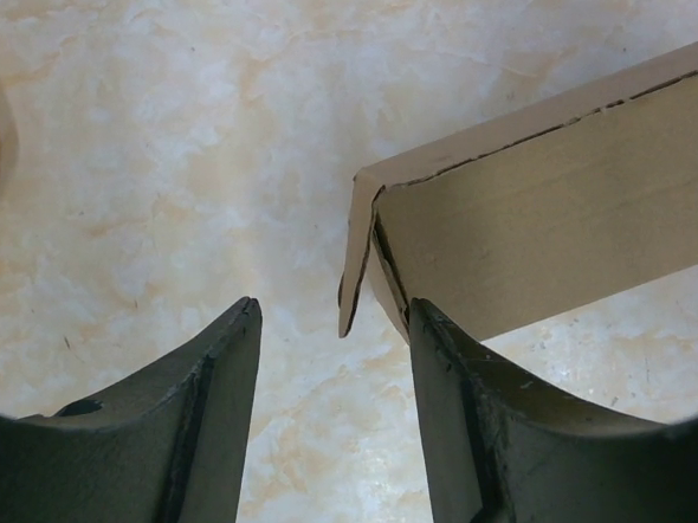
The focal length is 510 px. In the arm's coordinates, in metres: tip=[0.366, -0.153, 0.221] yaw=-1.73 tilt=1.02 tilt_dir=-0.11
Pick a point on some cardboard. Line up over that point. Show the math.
Cardboard: at (658, 168)
Going straight down, the gripper lands at: (355, 319)
Error right in the picture ≈ 0.111 m
Error up in the picture ≈ 0.050 m
Picture right, in the arm's axes = (cos(yaw), sin(yaw)) = (cos(-1.73), sin(-1.73)) = (-0.159, -0.987)
Picture up, in the arm's axes = (-sin(yaw), cos(yaw)) = (0.987, -0.159)
Move = error right × picture right + error up × picture up = 0.111 × (-0.159, -0.987) + 0.050 × (0.987, -0.159) = (0.032, -0.118) m
Target = tip + move = (0.366, -0.153) + (0.032, -0.118) = (0.398, -0.271) m
Length of the move = √(0.032² + (-0.118)²) = 0.122 m
Lined up to begin with (within 0.02 m)? 0.122 ≥ 0.02, so no
